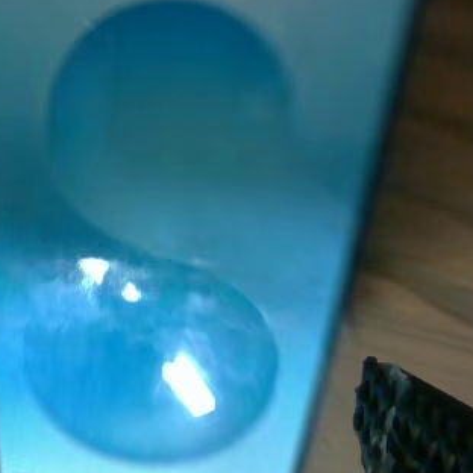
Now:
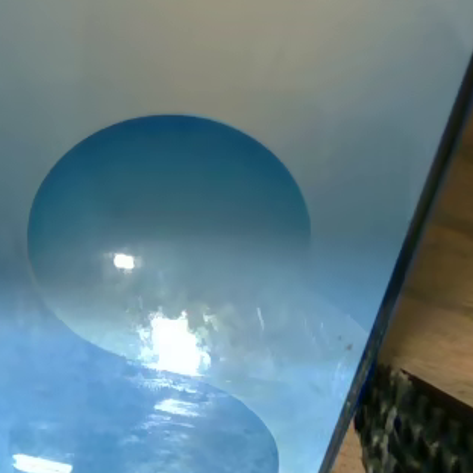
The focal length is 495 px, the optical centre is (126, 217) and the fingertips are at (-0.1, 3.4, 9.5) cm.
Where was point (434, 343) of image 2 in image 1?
[418, 243]
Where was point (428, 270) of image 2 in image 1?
[410, 167]
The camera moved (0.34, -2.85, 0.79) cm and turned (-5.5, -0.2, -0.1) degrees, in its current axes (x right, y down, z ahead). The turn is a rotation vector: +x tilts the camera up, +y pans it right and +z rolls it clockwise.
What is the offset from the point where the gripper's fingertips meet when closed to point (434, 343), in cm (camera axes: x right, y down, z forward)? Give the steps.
In image 1: (418, 243)
Lens distortion: small
Corrected for the turn = (418, 243) rotated by (5.5, 0.2, 0.1) degrees = (420, 196)
Shift in y = 196 − 343 = -147 px
Pixels from centre = 196 − 217 = -21 px
Depth = (focal length × move down − pixels from centre × move ahead) / shift = (495 × (-2.85) − (-21) × 0.79) / (-147) = (-1410.75 − (-16.59)) / (-147) = -1394.16 / (-147) = 9.5 cm
Right of the camera = (x − centre x) × depth / focal length = (434 − 126) × 9.5 / 495 = 5.9 cm
Down from the camera = (y − centre y) × depth / focal length = (343 − 217) × 9.5 / 495 = 2.4 cm
Offset = (right, down, depth) − fingertips = (5.9, 2.4, 9.5) − (-0.1, 3.4, 9.5) = (6.0, -1.0, 0.0) cm
If I closed now, would that point be between the fingertips? no
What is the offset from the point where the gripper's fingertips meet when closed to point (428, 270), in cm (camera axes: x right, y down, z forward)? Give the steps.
In image 1: (410, 167)
Lens distortion: small
Corrected for the turn = (410, 167) rotated by (5.5, 0.2, 0.1) degrees = (417, 119)
Shift in y = 119 − 270 = -151 px
Pixels from centre = 119 − 217 = -98 px
Depth = (focal length × move down − pixels from centre × move ahead) / shift = (495 × (-2.85) − (-98) × 0.79) / (-151) = (-1410.75 − (-77.42)) / (-151) = -1333.33 / (-151) = 8.8 cm
Right of the camera = (x − centre x) × depth / focal length = (428 − 126) × 8.8 / 495 = 5.4 cm
Down from the camera = (y − centre y) × depth / focal length = (270 − 217) × 8.8 / 495 = 0.9 cm
Offset = (right, down, depth) − fingertips = (5.4, 0.9, 8.8) − (-0.1, 3.4, 9.5) = (5.5, -2.5, -0.7) cm
If I closed now, would that point be between the fingertips? no
